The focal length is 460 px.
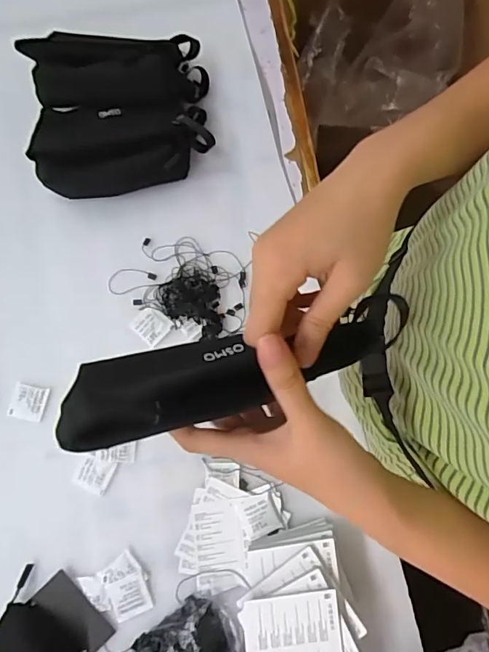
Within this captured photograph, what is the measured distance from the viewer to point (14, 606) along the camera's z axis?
54.0cm

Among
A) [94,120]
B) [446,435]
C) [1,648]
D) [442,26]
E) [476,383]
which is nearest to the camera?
[476,383]

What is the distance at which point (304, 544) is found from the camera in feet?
1.568

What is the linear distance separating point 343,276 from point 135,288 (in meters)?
0.401

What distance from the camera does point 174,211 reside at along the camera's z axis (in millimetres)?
623

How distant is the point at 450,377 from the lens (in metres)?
0.258

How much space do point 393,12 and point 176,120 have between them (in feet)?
2.891

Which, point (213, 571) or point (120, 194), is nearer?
point (213, 571)

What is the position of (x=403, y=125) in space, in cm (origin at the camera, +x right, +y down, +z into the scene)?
(10.4, -12.9, 28.4)

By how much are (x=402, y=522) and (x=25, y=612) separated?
465 millimetres

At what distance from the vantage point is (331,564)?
469mm

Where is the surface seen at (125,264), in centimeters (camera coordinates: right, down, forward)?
(-14.3, -7.8, 61.9)

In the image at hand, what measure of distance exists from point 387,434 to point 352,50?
130.6 centimetres

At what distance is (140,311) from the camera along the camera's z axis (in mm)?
600

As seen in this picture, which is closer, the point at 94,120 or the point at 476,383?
the point at 476,383

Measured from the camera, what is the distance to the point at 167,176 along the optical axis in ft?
1.992

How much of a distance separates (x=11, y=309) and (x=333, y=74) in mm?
965

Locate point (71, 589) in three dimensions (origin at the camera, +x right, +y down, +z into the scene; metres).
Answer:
(-0.181, 0.288, 0.546)

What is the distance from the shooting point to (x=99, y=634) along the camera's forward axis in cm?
53.5

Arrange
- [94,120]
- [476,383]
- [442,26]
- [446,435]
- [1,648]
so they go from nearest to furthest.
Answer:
[476,383]
[446,435]
[1,648]
[94,120]
[442,26]

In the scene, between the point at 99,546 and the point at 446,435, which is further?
the point at 99,546

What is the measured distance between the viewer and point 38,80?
60.2 cm

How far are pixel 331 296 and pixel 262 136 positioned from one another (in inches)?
17.17
